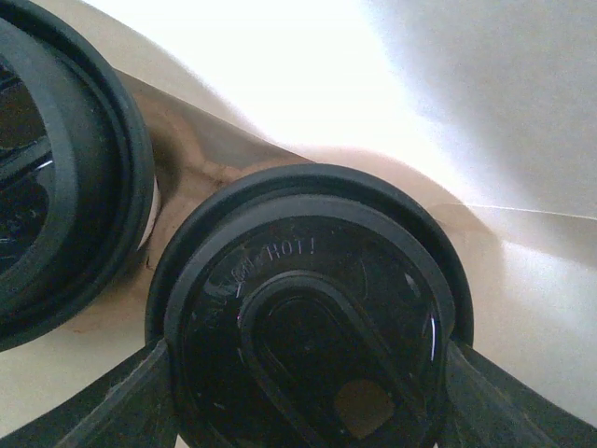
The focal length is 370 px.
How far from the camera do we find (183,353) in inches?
3.49

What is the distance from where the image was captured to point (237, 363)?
88 mm

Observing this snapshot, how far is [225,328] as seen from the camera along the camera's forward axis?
0.089 m

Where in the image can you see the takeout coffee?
(308, 317)
